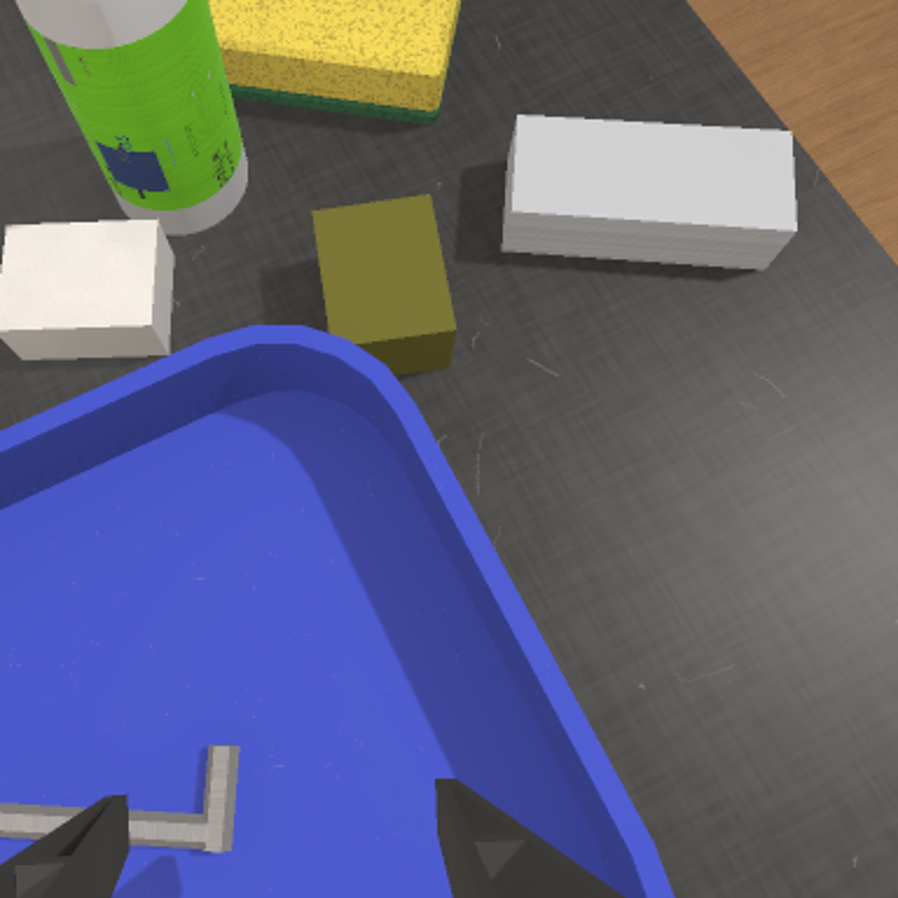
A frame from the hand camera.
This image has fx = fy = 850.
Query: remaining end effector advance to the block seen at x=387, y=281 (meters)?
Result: 0.109 meters
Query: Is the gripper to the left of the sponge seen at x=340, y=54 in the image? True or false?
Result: True
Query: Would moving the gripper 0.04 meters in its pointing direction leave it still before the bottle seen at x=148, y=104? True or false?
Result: True
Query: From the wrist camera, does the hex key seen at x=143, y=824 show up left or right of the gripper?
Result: Left
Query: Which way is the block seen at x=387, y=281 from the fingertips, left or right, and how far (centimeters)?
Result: 2.6 centimeters right
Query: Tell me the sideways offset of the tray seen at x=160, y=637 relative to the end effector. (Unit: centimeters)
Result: 4.1 centimeters left
